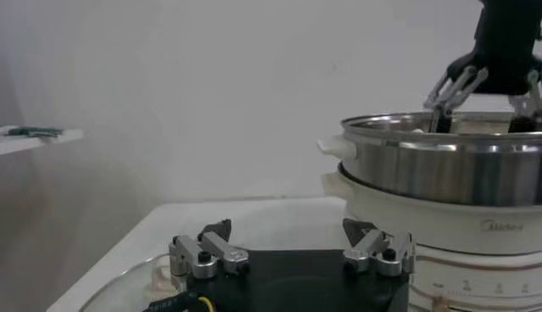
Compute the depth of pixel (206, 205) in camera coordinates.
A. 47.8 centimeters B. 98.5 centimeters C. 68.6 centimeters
C.
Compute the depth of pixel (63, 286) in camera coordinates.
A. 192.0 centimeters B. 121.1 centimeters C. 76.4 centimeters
C.
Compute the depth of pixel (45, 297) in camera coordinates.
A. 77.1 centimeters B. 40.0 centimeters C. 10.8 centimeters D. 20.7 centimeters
A.
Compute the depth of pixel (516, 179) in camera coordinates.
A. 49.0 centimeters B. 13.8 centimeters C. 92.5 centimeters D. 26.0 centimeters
D.
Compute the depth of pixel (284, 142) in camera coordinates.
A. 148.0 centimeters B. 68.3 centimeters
B.
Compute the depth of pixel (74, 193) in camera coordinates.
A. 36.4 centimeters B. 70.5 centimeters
B.
